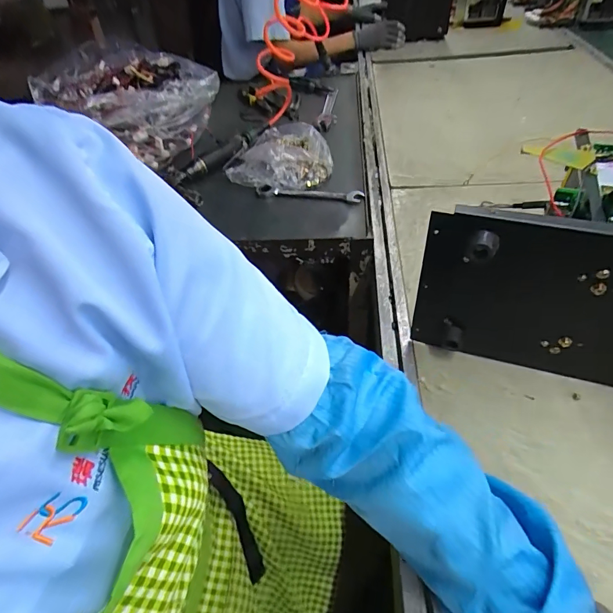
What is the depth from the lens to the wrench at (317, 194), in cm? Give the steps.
Opposite edges: (255, 191), (365, 198)
Physical size across the line of sight ≈ 20.7 cm
Size in pixels = √((365 − 255)² + (198 − 191)²) = 110 px
Focal length ≈ 400 px
Distance from the camera = focal length × physical size ÷ size in pixels = 400 × 20.7 ÷ 110 = 75.3 cm
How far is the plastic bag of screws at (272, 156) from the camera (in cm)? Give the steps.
Opposite edges: (224, 168), (332, 173)
Physical size across the line of sight ≈ 22.2 cm
Size in pixels = √((332 − 224)² + (173 − 168)²) = 108 px
Distance from the camera = focal length × physical size ÷ size in pixels = 400 × 22.2 ÷ 108 = 82.2 cm
